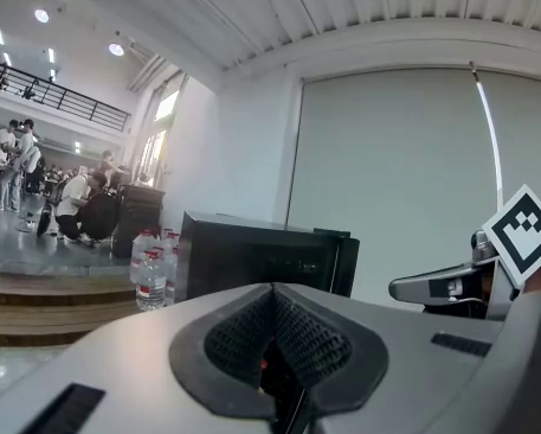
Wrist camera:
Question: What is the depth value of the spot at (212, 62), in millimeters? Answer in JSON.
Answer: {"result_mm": 1921}

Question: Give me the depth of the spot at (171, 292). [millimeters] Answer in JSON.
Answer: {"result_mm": 1501}

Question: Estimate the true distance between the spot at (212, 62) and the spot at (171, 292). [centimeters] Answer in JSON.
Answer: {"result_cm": 290.6}

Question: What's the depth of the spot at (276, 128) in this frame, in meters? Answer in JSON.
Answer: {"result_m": 1.673}

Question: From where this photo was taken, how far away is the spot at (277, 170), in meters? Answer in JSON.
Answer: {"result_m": 1.629}

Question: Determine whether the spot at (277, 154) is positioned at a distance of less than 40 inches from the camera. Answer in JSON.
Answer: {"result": false}

